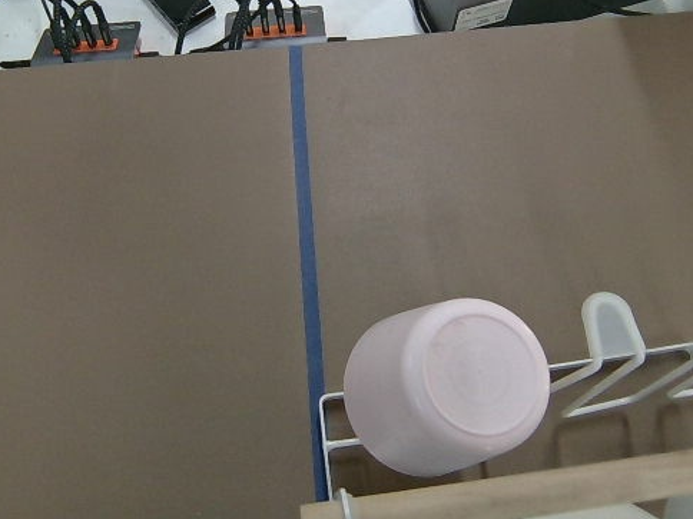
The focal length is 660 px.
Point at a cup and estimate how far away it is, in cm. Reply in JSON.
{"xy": [444, 378], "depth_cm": 24.4}
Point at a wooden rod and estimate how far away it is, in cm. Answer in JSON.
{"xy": [636, 479], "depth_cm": 21.1}
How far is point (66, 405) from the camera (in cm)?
40.1
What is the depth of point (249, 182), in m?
0.46
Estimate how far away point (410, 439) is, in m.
0.24
